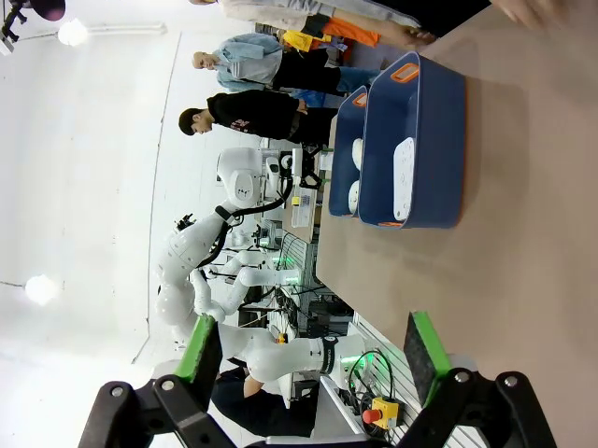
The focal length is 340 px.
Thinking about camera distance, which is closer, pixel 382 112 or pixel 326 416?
pixel 382 112

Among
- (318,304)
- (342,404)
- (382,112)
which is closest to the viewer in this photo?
(382,112)

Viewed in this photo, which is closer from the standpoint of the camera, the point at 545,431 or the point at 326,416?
the point at 545,431

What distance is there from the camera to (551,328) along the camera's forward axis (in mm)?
280

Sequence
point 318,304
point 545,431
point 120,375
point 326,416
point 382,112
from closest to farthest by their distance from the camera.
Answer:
point 545,431
point 382,112
point 326,416
point 318,304
point 120,375

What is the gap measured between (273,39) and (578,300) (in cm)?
286.6

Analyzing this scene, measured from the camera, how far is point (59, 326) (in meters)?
4.363

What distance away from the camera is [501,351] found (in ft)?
1.150

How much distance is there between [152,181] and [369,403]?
4.775 m

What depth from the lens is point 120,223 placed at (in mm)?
4723

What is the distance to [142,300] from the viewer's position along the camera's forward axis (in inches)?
193.18

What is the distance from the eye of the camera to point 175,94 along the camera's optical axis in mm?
4786

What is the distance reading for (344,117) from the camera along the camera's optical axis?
0.800 m

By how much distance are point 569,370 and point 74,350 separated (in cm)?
538.5

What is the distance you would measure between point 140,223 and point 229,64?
3.215m

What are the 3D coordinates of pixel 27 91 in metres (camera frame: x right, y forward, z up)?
(-4.514, 3.946, 2.300)

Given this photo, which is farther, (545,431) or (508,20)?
(508,20)

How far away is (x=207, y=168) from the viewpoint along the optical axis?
5059mm

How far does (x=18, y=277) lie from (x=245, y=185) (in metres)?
5.627

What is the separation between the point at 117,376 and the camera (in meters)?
3.771

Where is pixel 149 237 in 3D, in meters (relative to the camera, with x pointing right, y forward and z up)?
(-2.306, 4.875, -0.111)

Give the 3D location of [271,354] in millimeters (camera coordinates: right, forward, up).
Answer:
(-88, 1015, -391)

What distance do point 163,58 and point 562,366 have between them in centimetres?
583.3
